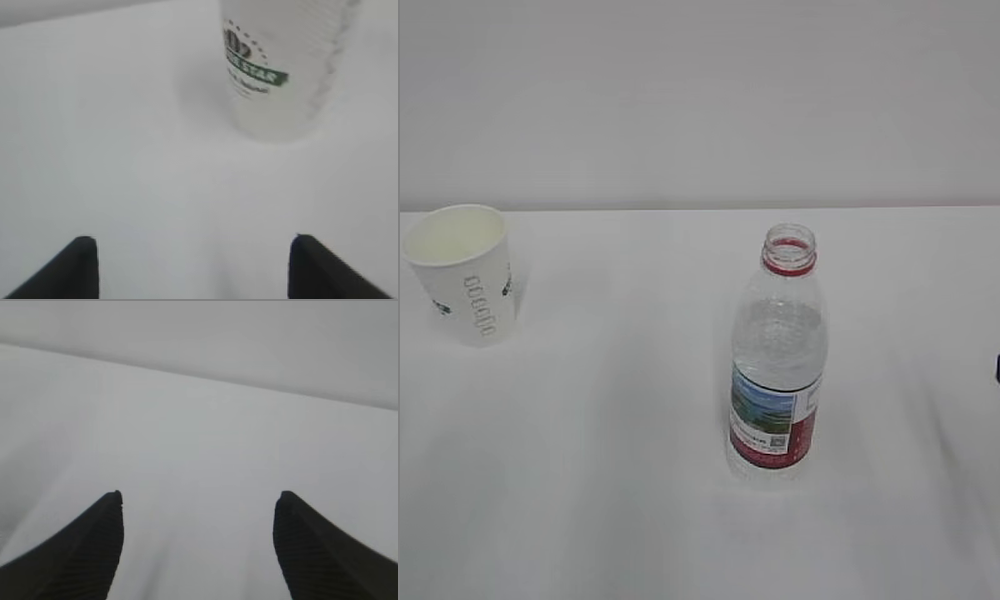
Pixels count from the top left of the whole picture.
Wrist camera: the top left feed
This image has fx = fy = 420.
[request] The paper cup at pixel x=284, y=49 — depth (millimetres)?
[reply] The depth of the paper cup at pixel x=284, y=49 is 206 millimetres.
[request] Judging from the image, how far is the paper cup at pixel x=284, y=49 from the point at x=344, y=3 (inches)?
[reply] The point at x=344, y=3 lies at a distance from the paper cup at pixel x=284, y=49 of about 1.3 inches.
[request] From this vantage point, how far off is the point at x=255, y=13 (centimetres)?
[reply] Seen from the camera, the point at x=255, y=13 lies at a depth of 19.4 centimetres.
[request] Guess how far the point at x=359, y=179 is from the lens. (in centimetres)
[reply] From the viewpoint of this photo, the point at x=359, y=179 is 24.1 centimetres away.
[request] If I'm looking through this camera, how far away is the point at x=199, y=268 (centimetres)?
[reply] Seen from the camera, the point at x=199, y=268 lies at a depth of 20.7 centimetres.
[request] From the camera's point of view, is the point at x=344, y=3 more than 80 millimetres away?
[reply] Yes.
